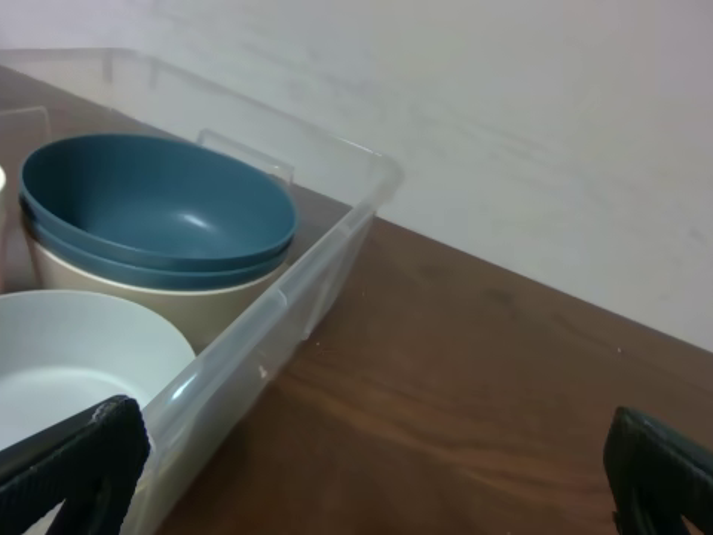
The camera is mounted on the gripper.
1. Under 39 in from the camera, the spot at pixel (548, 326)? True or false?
true
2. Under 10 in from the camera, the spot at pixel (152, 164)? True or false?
false
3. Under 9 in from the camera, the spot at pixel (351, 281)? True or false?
false
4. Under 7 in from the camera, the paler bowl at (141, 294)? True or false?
false
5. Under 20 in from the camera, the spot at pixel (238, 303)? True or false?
true
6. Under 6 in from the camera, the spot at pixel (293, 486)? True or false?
false
